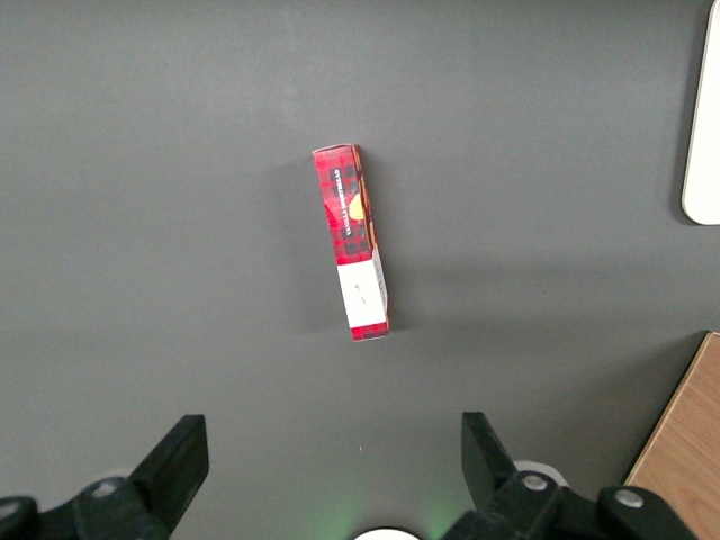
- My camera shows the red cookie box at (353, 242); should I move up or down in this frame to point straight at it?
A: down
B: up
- B
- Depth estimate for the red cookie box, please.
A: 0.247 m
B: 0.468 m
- B
